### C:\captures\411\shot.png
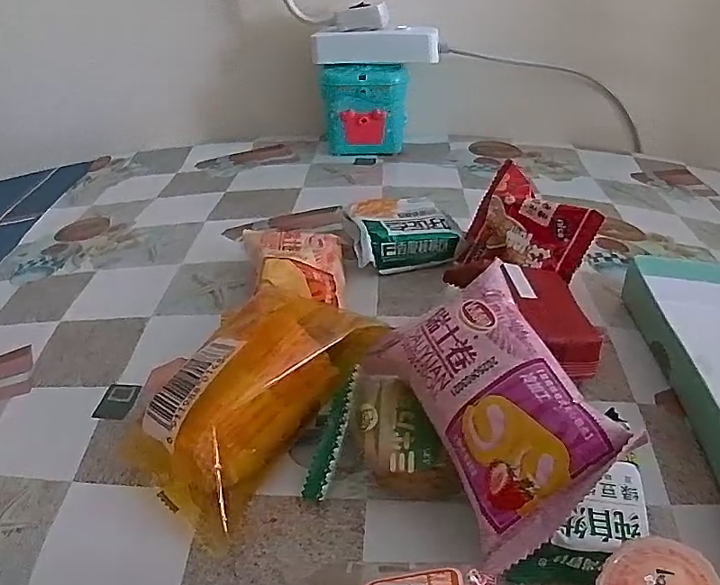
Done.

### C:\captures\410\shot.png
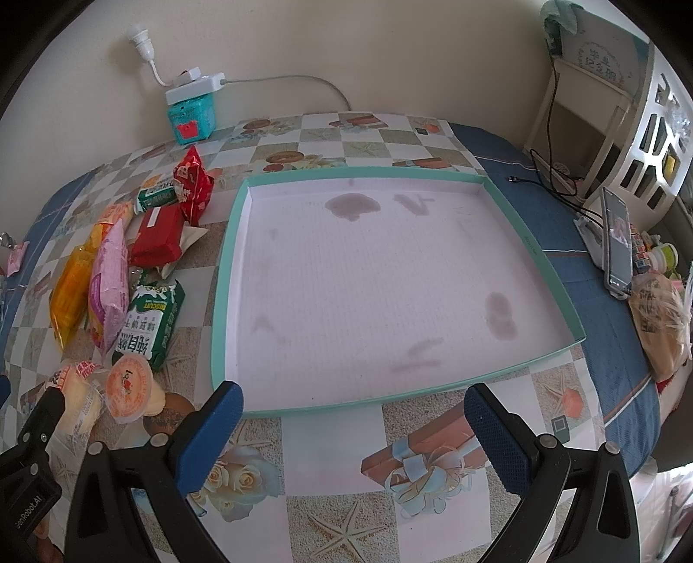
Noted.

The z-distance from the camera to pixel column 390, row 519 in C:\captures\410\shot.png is 12.6 cm.
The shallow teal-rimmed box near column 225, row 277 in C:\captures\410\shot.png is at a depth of 18.1 cm.
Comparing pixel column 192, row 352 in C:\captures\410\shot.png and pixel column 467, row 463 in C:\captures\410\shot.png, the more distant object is pixel column 192, row 352 in C:\captures\410\shot.png.
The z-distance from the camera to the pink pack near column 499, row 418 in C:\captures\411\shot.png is 17.0 cm.
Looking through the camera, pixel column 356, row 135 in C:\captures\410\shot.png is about 37.4 cm away.
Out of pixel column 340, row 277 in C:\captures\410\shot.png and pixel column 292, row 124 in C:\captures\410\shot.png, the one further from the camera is pixel column 292, row 124 in C:\captures\410\shot.png.
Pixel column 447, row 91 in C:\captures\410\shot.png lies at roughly 40.0 cm from the camera.
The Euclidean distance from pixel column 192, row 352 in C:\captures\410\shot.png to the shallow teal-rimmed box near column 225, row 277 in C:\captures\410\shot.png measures 6.4 cm.
